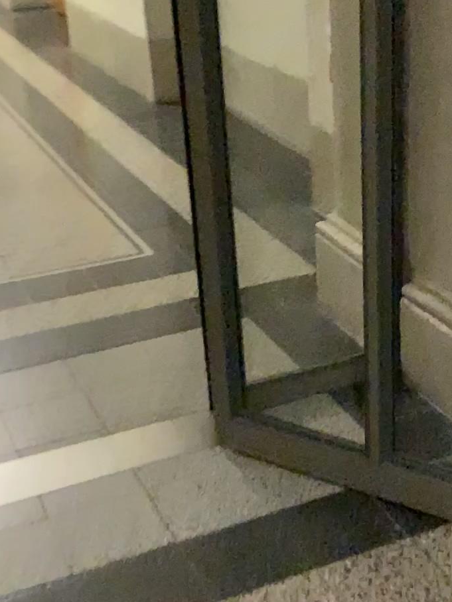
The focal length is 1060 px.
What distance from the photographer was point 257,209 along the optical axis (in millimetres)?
3776

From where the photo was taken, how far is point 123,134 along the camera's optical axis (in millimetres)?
5054

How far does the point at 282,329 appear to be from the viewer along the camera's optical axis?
9.33 feet

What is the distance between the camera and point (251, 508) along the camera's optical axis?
2137 mm

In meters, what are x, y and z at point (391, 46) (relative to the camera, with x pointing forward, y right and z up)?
(1.79, 0.28, 0.43)

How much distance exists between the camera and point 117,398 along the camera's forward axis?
259 cm

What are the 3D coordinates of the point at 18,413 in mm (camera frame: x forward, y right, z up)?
(2555, -490, -268)

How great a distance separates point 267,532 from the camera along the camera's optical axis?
2053mm

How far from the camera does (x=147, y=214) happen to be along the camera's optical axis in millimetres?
3905

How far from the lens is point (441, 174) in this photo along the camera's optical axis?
217 centimetres

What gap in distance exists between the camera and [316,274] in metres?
2.95

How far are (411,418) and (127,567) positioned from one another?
608 millimetres

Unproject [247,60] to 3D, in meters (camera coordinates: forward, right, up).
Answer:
(4.67, 0.10, 1.05)
